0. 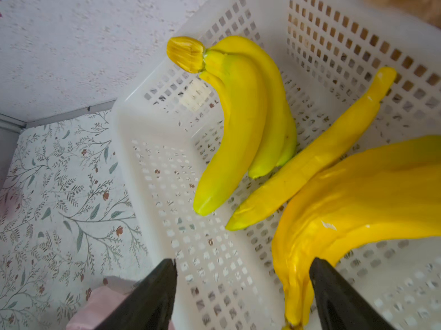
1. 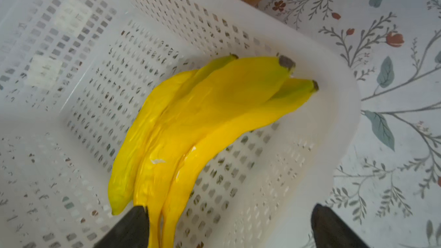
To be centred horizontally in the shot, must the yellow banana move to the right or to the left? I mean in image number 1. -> right
